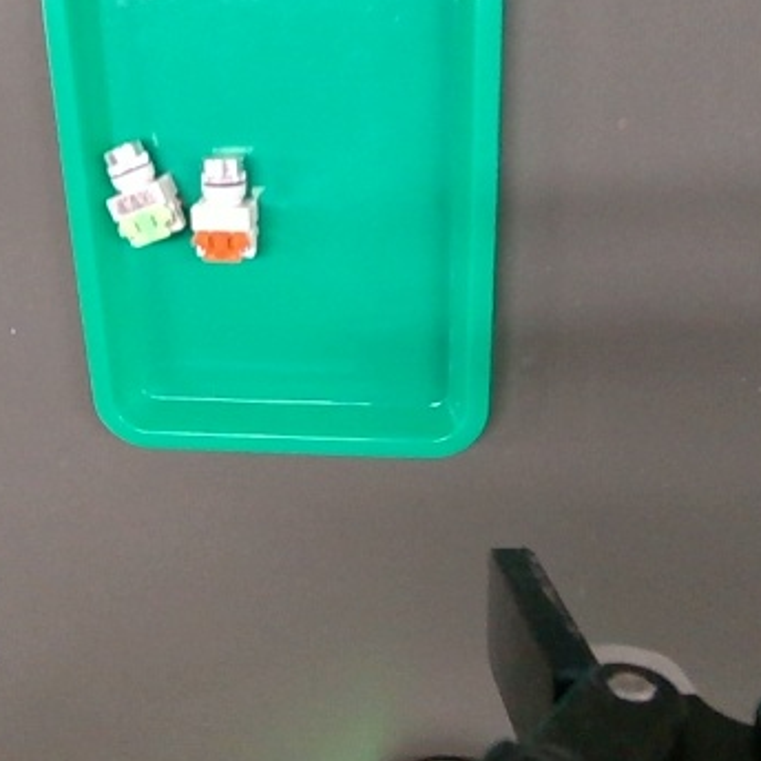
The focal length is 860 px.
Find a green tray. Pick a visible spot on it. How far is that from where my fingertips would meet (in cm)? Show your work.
Where the fingertips would meet: pixel (242, 607), depth ~ 16.4 cm
Green tray: pixel (326, 47), depth ~ 51.3 cm
Forward = object depth - fingertip depth = 51.3 - 16.4 = 34.9 cm
Right of the fingertips ~ 2.8 cm
Down from the fingertips ~ -20.4 cm
Distance = sqrt(forward**2 + right**2 + down**2) = sqrt(34.9**2 + 2.8**2 + (-20.4)**2) = 40.5 cm
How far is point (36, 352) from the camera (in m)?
0.61
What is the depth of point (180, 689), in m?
0.70
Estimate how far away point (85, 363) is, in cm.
61.1
